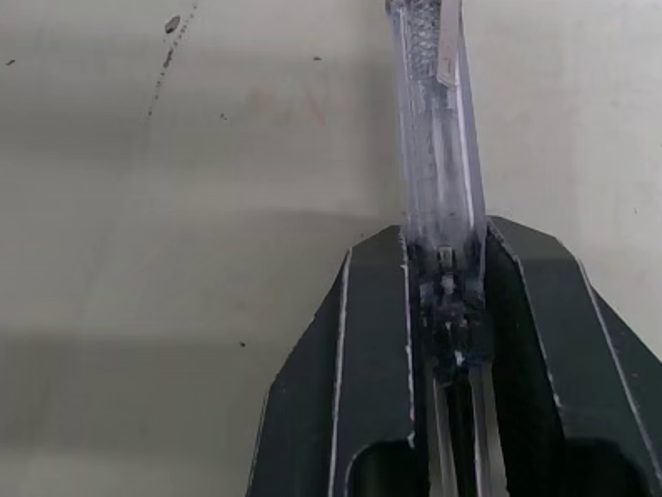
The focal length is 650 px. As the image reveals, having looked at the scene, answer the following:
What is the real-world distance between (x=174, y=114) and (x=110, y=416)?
53 millimetres

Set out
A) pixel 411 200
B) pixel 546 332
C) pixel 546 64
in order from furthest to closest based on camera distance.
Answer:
1. pixel 546 64
2. pixel 411 200
3. pixel 546 332

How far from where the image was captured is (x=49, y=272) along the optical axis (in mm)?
108

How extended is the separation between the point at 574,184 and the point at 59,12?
0.104 m

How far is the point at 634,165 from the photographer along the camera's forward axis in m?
0.110

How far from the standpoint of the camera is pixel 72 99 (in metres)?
0.121

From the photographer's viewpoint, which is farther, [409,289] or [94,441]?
[94,441]

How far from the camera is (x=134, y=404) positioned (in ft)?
0.326

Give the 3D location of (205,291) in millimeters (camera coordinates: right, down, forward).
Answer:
(-20, 7, 106)

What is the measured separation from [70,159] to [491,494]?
0.286ft

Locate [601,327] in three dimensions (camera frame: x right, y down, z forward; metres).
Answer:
(0.028, 0.008, 0.066)

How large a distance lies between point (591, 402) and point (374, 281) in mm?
27

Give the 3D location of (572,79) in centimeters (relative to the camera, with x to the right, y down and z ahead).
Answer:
(4.5, -3.2, 11.7)

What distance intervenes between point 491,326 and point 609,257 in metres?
0.033

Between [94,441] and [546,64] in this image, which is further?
[546,64]

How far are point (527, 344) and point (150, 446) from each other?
57 mm

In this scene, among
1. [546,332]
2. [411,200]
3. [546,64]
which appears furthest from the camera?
[546,64]

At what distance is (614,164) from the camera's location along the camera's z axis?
11.0cm

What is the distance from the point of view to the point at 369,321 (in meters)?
0.070

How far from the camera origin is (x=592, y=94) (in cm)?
11.6

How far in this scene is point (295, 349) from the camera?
7.0 cm

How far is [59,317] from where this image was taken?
0.105 metres

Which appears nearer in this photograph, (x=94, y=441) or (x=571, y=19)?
(x=94, y=441)
